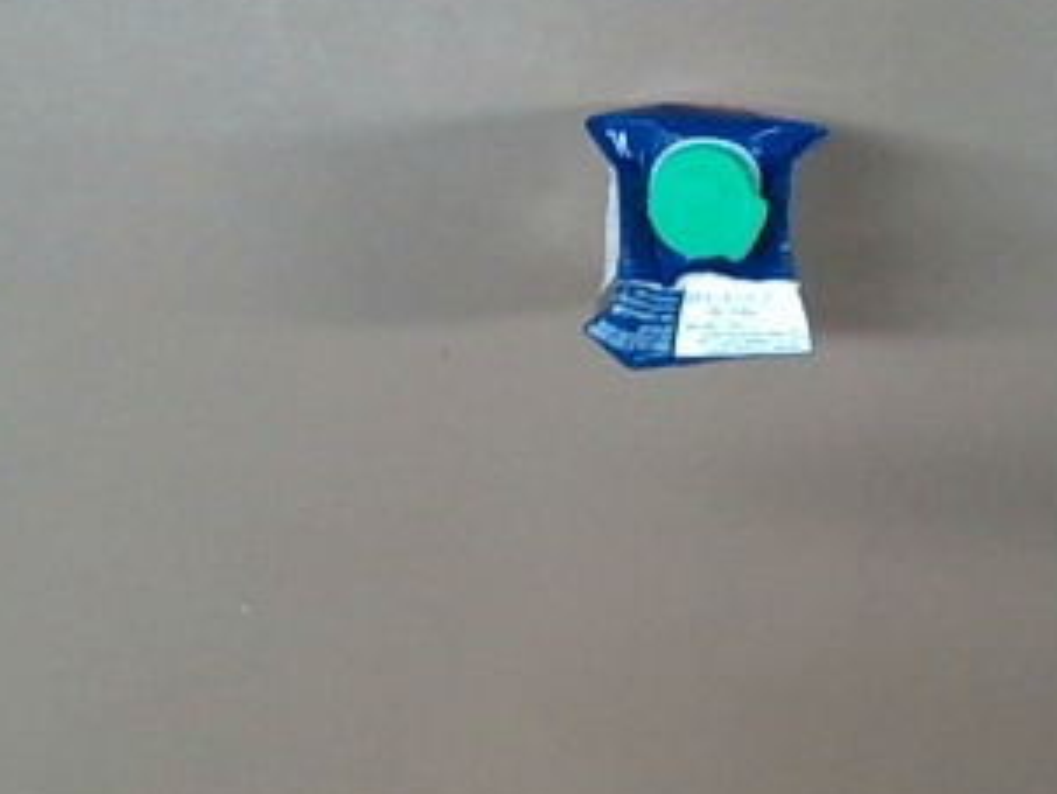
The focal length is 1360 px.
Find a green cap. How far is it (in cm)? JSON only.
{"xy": [708, 211], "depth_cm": 37.3}
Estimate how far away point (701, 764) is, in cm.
64.3
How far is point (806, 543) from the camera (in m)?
0.61
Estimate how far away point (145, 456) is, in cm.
61.2
